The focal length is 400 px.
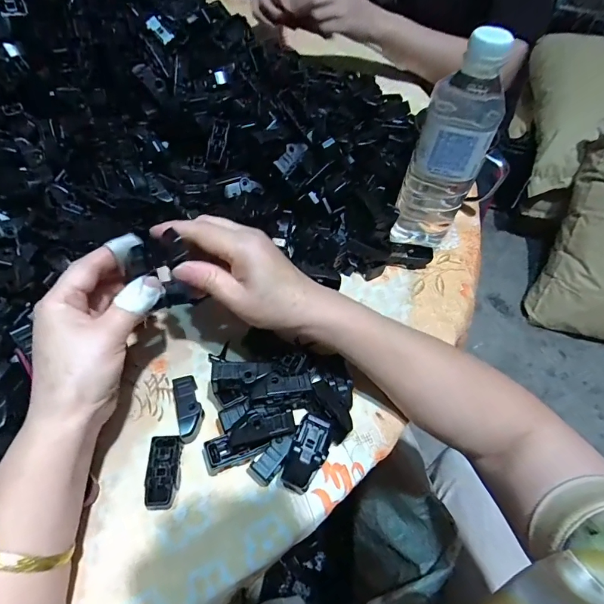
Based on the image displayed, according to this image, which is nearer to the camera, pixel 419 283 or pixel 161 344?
pixel 161 344

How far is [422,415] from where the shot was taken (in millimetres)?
320

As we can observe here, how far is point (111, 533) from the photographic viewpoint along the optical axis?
28.0 centimetres

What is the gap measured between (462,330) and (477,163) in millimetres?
162

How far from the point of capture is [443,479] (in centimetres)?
58.9

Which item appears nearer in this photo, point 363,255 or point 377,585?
point 363,255

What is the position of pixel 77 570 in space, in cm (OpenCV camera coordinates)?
(-15.1, 18.1, 26.8)

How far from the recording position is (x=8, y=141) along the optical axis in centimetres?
37.7

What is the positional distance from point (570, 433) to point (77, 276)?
0.384m

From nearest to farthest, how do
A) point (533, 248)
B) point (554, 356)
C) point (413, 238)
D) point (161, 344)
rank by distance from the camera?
point (161, 344)
point (413, 238)
point (554, 356)
point (533, 248)

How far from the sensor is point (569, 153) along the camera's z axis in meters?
1.337

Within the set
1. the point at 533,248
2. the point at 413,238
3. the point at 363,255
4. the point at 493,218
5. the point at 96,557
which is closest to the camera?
the point at 96,557

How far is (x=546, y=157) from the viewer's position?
1391 millimetres

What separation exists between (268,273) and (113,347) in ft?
0.362

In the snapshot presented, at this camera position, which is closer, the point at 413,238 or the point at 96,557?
the point at 96,557

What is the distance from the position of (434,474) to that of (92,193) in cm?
59.4

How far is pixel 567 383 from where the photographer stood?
4.259 feet

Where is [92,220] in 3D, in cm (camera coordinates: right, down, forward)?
(-19.9, -7.7, 37.9)

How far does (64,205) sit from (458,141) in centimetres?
36.4

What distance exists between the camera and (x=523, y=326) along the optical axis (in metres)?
1.396

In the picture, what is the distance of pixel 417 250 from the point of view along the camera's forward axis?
0.440m

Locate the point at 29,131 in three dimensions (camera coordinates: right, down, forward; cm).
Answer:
(-26.1, -16.3, 38.1)

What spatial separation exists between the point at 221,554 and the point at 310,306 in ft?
0.602
